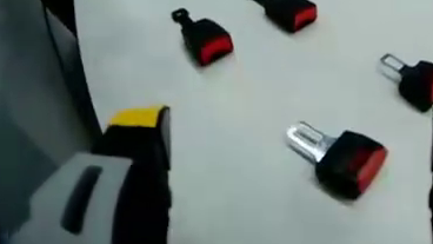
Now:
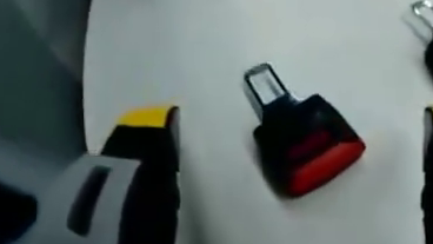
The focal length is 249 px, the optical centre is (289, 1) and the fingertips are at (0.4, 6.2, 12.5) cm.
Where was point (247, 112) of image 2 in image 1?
[298, 158]
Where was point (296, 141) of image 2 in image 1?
[350, 159]
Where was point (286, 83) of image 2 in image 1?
[316, 130]
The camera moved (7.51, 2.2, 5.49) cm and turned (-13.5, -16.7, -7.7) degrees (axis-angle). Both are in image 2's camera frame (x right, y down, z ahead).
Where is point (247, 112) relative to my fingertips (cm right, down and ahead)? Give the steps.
Match in image 1: (298, 158)
Lens distortion: large, but it has little effect on this depth
Corrected for the turn = (298, 158) rotated by (13.5, 16.7, 7.7) degrees = (352, 94)
Parallax in x = 352 − 247 = 105 px
Pixels from centre = 352 − 289 = 63 px
Depth = (focal length × move right − pixels from centre × move ahead) ÷ parallax = (249 × 7.51 − 63 × 5.49) ÷ 105 = (1869.99 − 345.87) ÷ 105 = 1524.12 ÷ 105 = 14.5 cm
Right of the camera ≈ -2.7 cm
Down from the camera ≈ 7.0 cm
Offset = (right, down, depth) − fingertips = (-2.7, 7.0, 14.5) − (0.4, 6.2, 12.5) = (-3.1, 0.8, 2.0) cm
Would closing now pinch that exact spot? no
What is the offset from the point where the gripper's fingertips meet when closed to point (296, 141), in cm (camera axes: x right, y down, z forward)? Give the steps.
Match in image 1: (350, 159)
Lens distortion: large, but it has little effect on this depth
Corrected for the turn = (350, 159) rotated by (13.5, 16.7, 7.7) degrees = (404, 109)
Parallax in x = 404 − 296 = 108 px
Pixels from centre = 404 − 289 = 115 px
Depth = (focal length × move right − pixels from centre × move ahead) ÷ parallax = (249 × 7.51 − 115 × 5.49) ÷ 108 = (1869.99 − 631.35) ÷ 108 = 1238.64 ÷ 108 = 11.5 cm
Right of the camera ≈ 0.3 cm
Down from the camera ≈ 7.3 cm
Offset = (right, down, depth) − fingertips = (0.3, 7.3, 11.5) − (0.4, 6.2, 12.5) = (-0.1, 1.1, -1.0) cm
Would closing now pinch that exact spot? maybe
